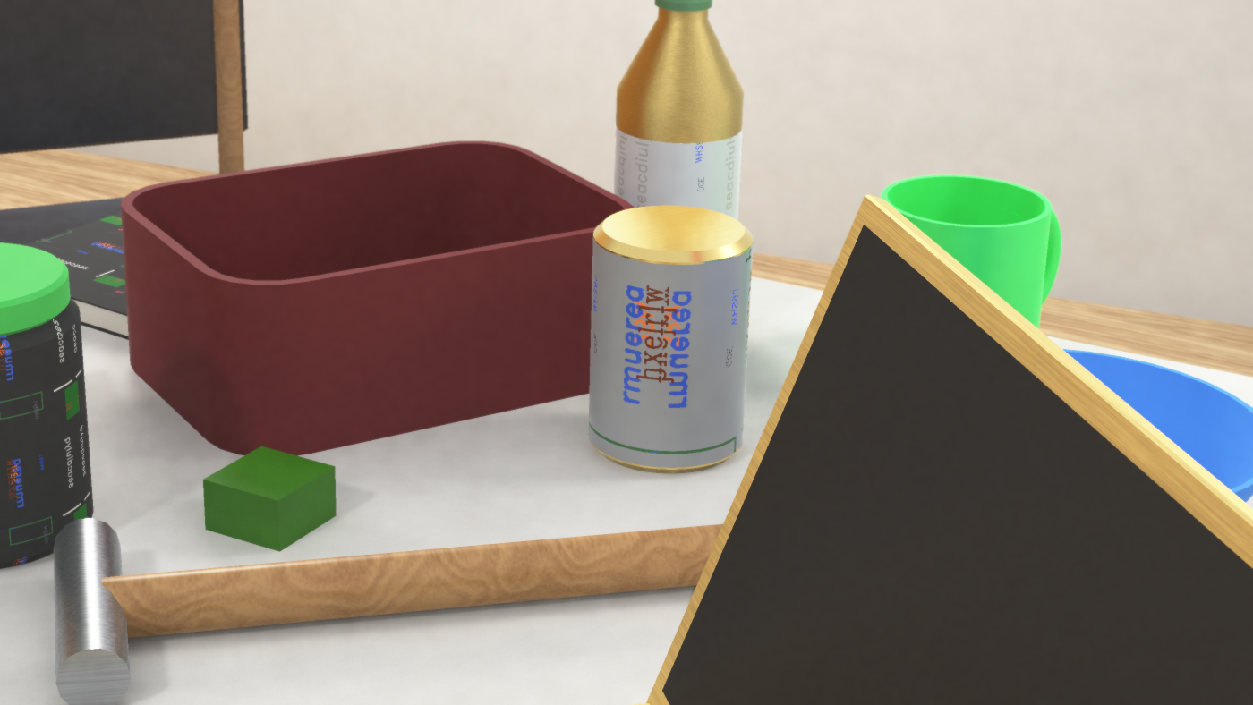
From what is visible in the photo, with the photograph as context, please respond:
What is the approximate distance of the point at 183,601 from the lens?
2.824 ft

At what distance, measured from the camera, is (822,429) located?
743mm

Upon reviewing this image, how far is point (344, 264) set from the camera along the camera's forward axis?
120.3 centimetres

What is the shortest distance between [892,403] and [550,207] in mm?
508

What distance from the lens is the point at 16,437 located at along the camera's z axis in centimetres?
89.9

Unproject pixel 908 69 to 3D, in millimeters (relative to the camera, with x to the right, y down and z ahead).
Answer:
(452, -453, 3524)

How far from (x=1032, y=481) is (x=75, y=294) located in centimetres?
70.0

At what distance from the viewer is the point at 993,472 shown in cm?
63.9

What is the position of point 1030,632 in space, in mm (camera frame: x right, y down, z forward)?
(110, 77, 600)

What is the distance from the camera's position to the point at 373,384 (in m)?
1.043

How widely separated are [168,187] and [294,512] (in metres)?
0.257

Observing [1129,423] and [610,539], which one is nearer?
[1129,423]

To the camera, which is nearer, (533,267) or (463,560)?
(463,560)

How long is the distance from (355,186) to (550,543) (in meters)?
0.354

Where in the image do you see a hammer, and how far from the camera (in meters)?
[329, 590], 0.874 meters

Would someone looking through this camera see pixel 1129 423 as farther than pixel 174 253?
No

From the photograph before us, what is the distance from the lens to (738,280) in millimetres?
1004

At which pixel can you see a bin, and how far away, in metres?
(366, 320), 1.029 metres

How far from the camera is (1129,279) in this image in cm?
351.4
